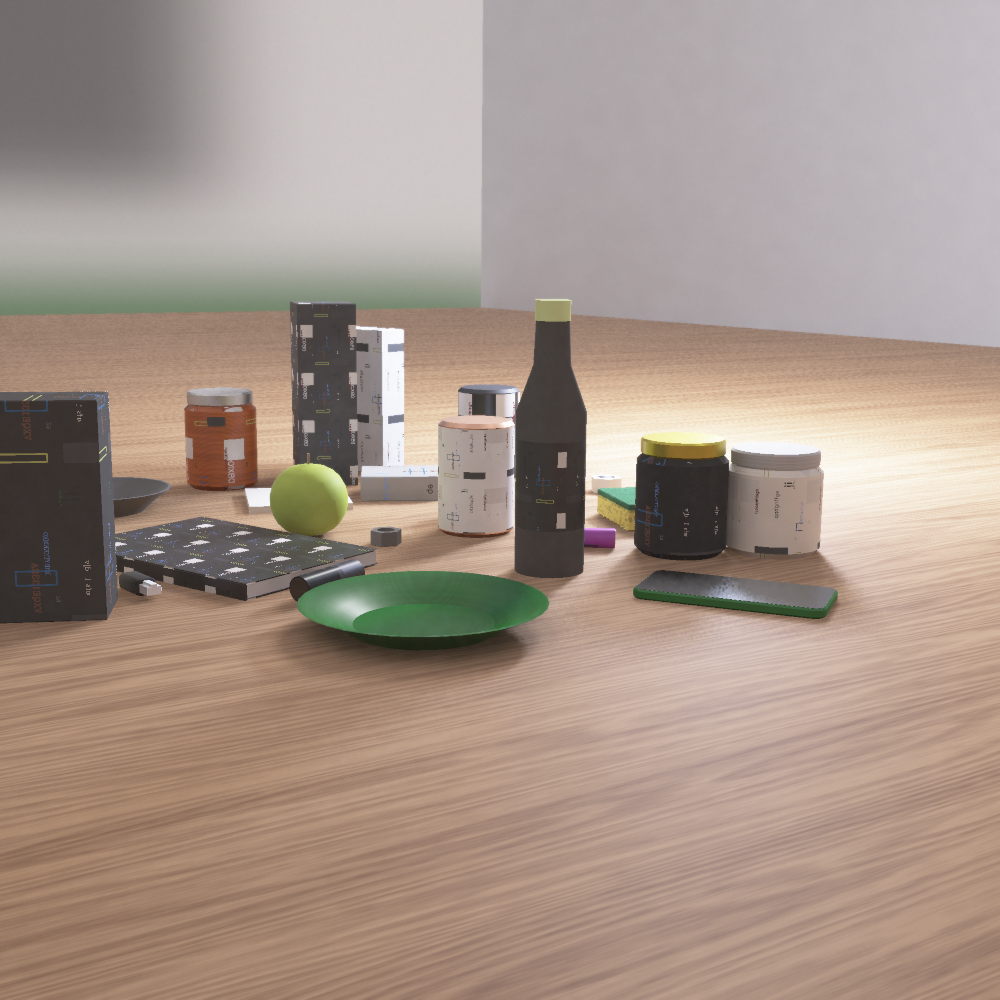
Let me check the distance from the phone at pixel (737, 594) to the box at pixel (399, 483). Report lengths in inches.
20.2

Let me check the distance from the plate at pixel (423, 608) to point (511, 620). Report lengths in inches.
3.3

Let me check the distance from the battery at pixel (324, 577) to point (360, 386). Report lengths in inches.
24.0

Let me check the distance from point (118, 552) to point (754, 461). Report lengths in inches.
22.1

Let me check the distance from point (877, 107) to point (647, 467). Report lengths in inches.
139.2

I'd like the distance from the camera to the battery at pixel (324, 577). Report lengths in inches.
40.5

Which is the more distant of the phone at pixel (737, 594) and the box at pixel (399, 483)?
box

depth from camera for the plate at pixel (423, 608)
Report lengths in inches.
38.9

